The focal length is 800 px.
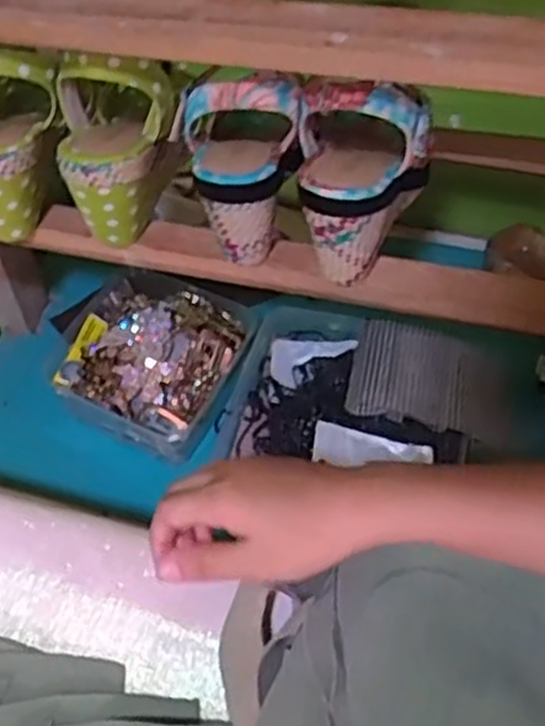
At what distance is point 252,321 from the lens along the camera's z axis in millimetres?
799

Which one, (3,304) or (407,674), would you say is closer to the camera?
(407,674)

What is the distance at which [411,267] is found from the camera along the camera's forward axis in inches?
22.21

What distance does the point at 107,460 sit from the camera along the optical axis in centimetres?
76.3

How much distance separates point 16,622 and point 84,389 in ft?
0.776

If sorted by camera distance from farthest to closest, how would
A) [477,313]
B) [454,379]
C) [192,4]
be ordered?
1. [454,379]
2. [477,313]
3. [192,4]

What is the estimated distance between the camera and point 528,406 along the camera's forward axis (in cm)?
76.4

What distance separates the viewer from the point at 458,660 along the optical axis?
49.4 centimetres

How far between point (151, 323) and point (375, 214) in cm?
32.0

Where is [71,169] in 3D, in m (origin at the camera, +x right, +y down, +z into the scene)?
(-0.135, -0.130, 0.518)

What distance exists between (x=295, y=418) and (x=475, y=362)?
0.601 ft

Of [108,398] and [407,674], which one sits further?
[108,398]

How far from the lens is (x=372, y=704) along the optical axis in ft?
1.555

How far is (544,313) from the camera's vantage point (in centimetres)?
54.6

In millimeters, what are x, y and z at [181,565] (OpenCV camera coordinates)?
(-49, 103, 443)

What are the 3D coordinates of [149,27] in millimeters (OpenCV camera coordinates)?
(-70, -191, 431)

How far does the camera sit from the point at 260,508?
1.416ft

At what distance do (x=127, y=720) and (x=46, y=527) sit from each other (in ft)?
0.448

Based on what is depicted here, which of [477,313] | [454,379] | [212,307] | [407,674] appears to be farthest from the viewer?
[212,307]

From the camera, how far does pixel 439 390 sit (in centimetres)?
70.8

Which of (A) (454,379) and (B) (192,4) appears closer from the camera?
(B) (192,4)

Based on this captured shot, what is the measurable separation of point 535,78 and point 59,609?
0.439 m

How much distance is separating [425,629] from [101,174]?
1.107 feet
